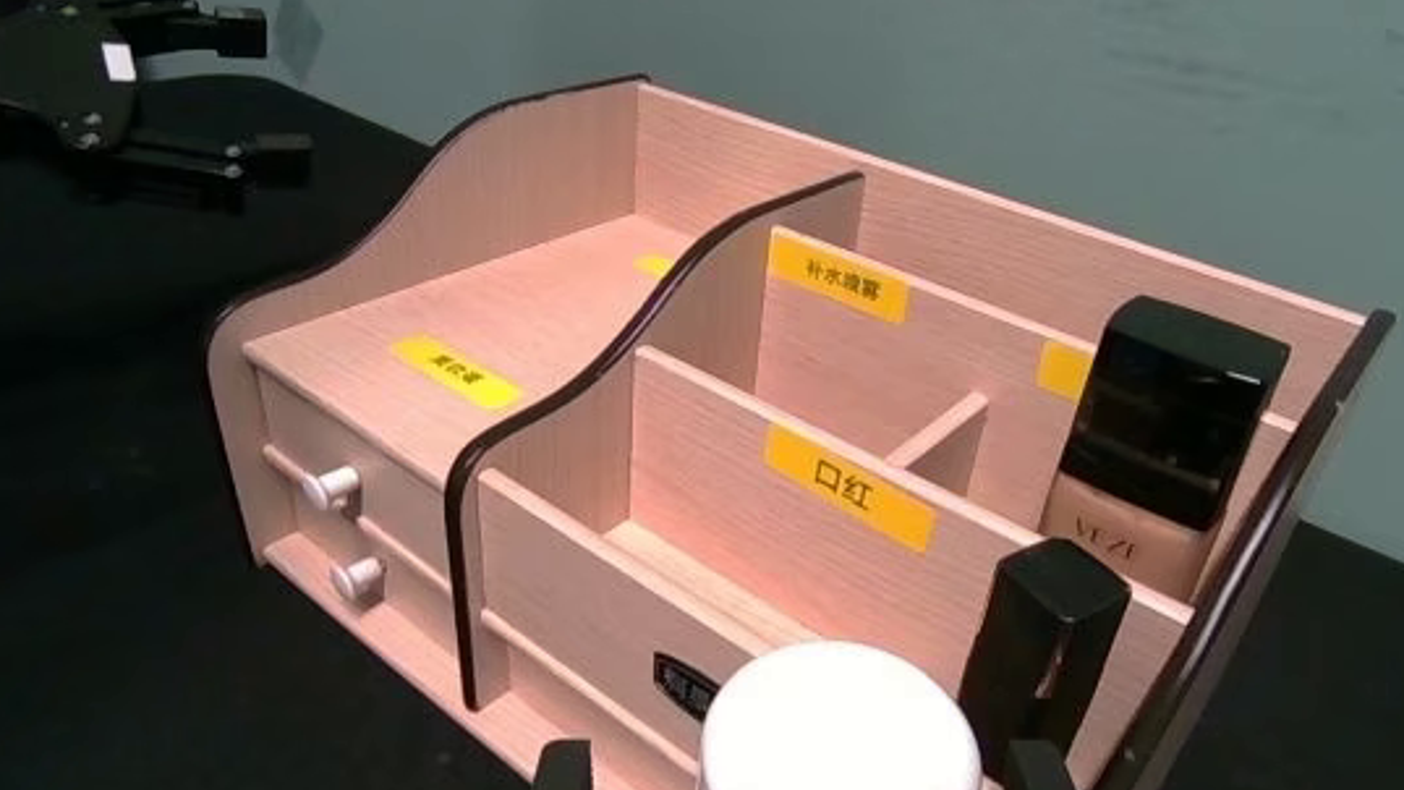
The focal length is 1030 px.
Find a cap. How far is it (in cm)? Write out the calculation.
Position in the image: (1180, 383)
Edges: (1132, 504), (1207, 317)
Apparent span = √((1207 - 1132)² + (504 - 317)²) = 201 px
True span ≈ 4.6 cm
Depth = focal length · true span / apparent span = 1030 · 4.6 / 201 = 23.6 cm
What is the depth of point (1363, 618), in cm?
38.2
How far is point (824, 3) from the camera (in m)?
0.492
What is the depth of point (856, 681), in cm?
13.4
